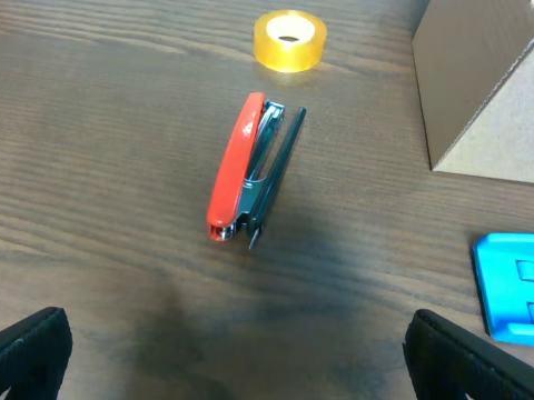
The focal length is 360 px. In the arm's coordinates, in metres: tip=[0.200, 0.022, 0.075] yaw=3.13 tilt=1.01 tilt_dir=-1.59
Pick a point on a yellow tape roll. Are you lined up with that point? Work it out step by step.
Yellow tape roll: pixel (290, 31)
Spot straight below the gripper: (231, 370)
Offset right in the picture ~ 0.044 m
Offset up in the picture ~ 0.240 m
Picture right, in the arm's axes = (cos(yaw), sin(yaw)) = (cos(3.13), sin(3.13)) = (-1.000, 0.012)
Picture up, in the arm's axes = (-sin(yaw), cos(yaw)) = (-0.012, -1.000)
Move = offset right * picture right + offset up * picture up = 0.044 * (-1.000, 0.012) + 0.240 * (-0.012, -1.000) = (-0.047, -0.239) m
Goal = tip + move = (0.200, 0.022) + (-0.047, -0.239) = (0.153, -0.217) m
Length of the move = sqrt((-0.047)**2 + (-0.239)**2) = 0.244 m
Lined up (within 0.02 m)? 0.244 >= 0.02, so no
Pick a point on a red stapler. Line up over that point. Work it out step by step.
Red stapler: pixel (244, 196)
Spot straight below the gripper: (231, 370)
Offset right in the picture ~ 0.006 m
Offset up in the picture ~ 0.085 m
Picture right, in the arm's axes = (cos(yaw), sin(yaw)) = (cos(3.13), sin(3.13)) = (-1.000, 0.012)
Picture up, in the arm's axes = (-sin(yaw), cos(yaw)) = (-0.012, -1.000)
Move = offset right * picture right + offset up * picture up = 0.006 * (-1.000, 0.012) + 0.085 * (-0.012, -1.000) = (-0.007, -0.085) m
Goal = tip + move = (0.200, 0.022) + (-0.007, -0.085) = (0.193, -0.063) m
Length of the move = sqrt((-0.007)**2 + (-0.085)**2) = 0.085 m
Lined up before moving (within 0.02 m)? 0.085 >= 0.02, so no
